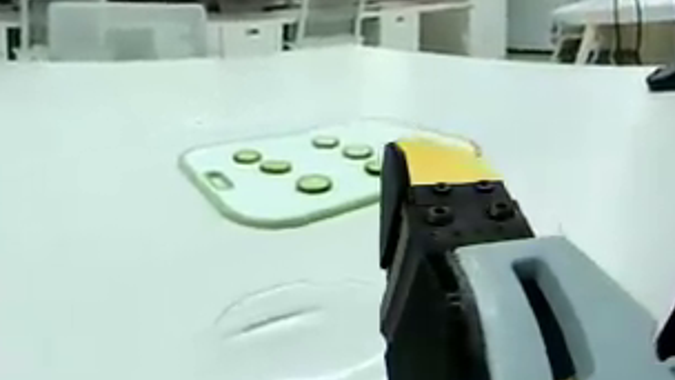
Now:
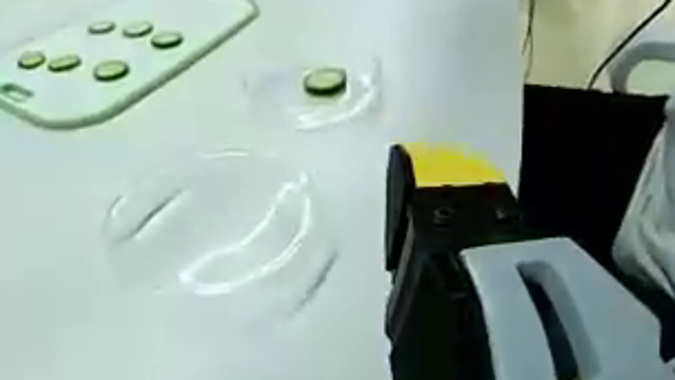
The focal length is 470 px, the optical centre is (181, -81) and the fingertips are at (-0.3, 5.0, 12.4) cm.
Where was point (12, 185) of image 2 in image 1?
[171, 257]
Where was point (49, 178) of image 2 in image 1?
[207, 263]
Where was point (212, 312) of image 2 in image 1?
out of view
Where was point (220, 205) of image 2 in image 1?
[345, 333]
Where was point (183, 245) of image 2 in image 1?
[286, 357]
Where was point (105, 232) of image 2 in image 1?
[218, 323]
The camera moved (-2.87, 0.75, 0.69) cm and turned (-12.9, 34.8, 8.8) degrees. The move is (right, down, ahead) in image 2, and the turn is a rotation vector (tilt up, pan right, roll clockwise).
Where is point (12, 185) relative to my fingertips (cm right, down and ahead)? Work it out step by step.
Match in image 1: (171, 257)
Lens distortion: too large to triangulate
Depth by eye ≈ 24.7 cm
Right of the camera ≈ -10.6 cm
Down from the camera ≈ 16.7 cm
Offset = (right, down, depth) - fingertips = (-10.6, 16.7, 24.7) - (-0.3, 5.0, 12.4) = (-10.3, 11.7, 12.3) cm
Between the fingers? no
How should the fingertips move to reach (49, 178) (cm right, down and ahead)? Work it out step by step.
Match in image 1: (207, 263)
Lens distortion: too large to triangulate
Depth by eye ≈ 25.3 cm
Right of the camera ≈ -8.2 cm
Down from the camera ≈ 16.2 cm
Offset = (right, down, depth) - fingertips = (-8.2, 16.2, 25.3) - (-0.3, 5.0, 12.4) = (-7.9, 11.2, 12.9) cm
Between the fingers? no
